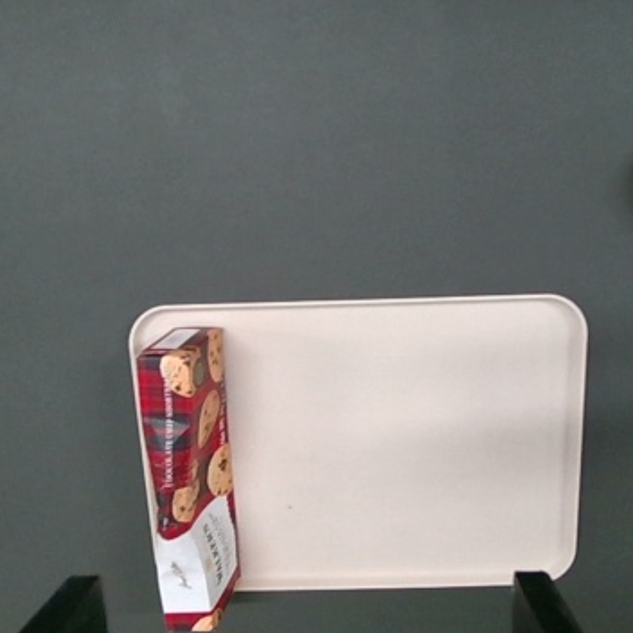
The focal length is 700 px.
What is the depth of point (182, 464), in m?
0.523
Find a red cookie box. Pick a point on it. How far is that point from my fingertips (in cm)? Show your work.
Where the fingertips would meet: at (304, 576), depth ~ 16.3 cm
Red cookie box: at (180, 369), depth ~ 50.7 cm
Ahead = object depth - fingertip depth = 50.7 - 16.3 = 34.4 cm
Right of the fingertips ~ -11.5 cm
Down from the fingertips ~ -4.0 cm
Distance = sqrt(ahead**2 + right**2 + down**2) = sqrt(34.4**2 + (-11.5)**2 + (-4.0)**2) = 36.5 cm
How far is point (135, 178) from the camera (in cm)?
54.9
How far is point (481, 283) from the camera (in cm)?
56.4
